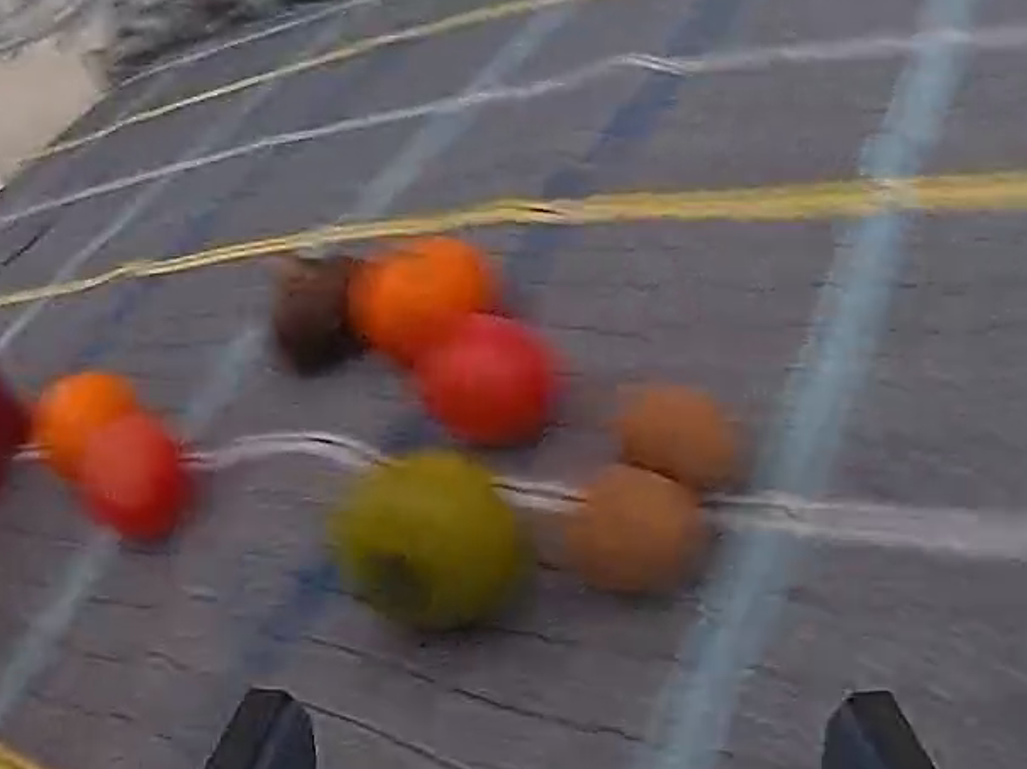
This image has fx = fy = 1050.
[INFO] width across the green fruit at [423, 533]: 3.7 centimetres
